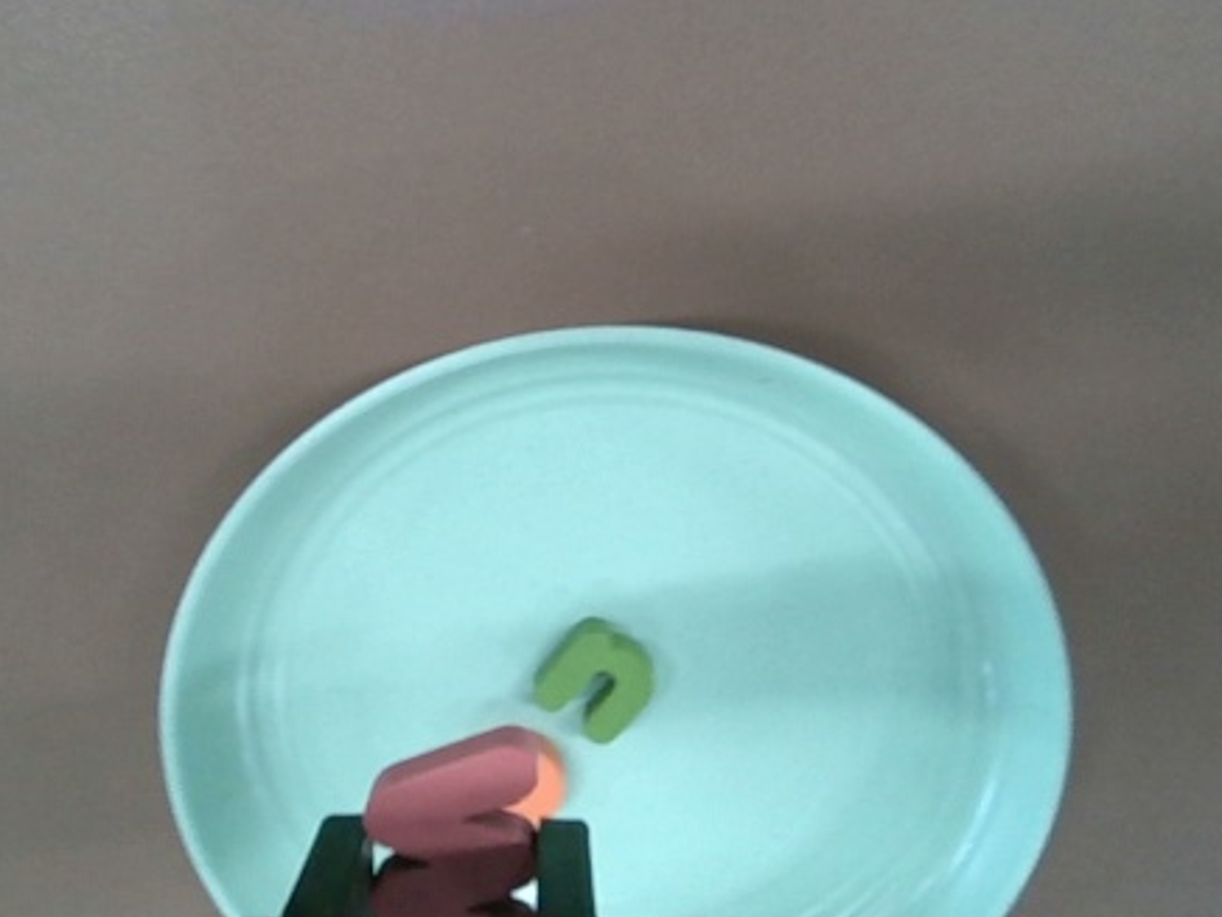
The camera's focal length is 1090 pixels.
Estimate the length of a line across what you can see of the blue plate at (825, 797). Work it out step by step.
Physical span ≈ 18.7 cm
Edge pixels: (190, 579), (1070, 723)
Span in pixels = √((1070 − 190)² + (723 − 579)²) = 892 px
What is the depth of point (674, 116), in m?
0.216
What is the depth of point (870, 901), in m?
0.264
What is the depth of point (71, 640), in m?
0.263
